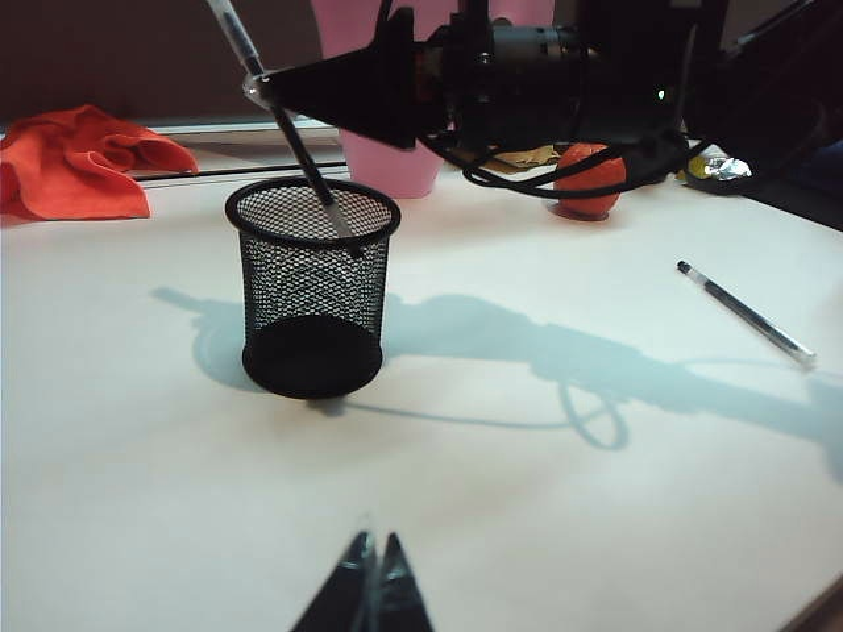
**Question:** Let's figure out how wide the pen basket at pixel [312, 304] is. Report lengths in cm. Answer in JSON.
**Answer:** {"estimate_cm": 7.5}

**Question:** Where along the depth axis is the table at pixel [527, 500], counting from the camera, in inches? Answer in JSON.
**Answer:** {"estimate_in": 11.5}

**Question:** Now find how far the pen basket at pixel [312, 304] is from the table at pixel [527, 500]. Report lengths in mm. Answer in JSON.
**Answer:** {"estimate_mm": 146}

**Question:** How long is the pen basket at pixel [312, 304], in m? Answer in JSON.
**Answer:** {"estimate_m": 0.121}

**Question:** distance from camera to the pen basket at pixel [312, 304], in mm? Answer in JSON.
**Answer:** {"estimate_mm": 311}

